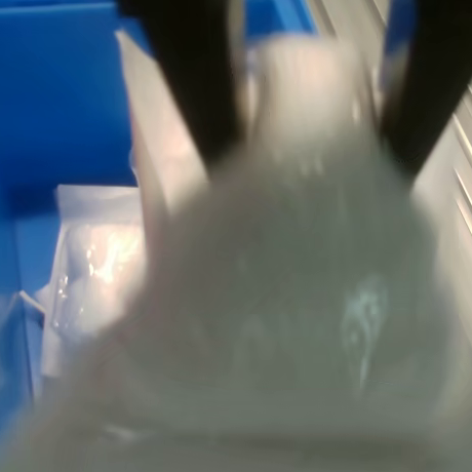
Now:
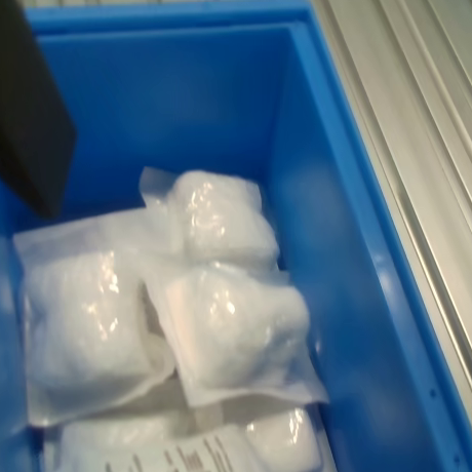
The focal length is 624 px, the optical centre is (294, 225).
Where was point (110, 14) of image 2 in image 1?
out of view
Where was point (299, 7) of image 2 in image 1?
out of view
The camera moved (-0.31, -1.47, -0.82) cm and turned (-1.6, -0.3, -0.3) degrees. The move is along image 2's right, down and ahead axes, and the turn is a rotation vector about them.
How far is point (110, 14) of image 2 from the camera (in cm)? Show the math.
In image 1: out of view, so can't triangulate
Depth: about 24.7 cm
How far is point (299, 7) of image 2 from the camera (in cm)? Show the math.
In image 1: out of view, so can't triangulate
Depth: about 27.0 cm
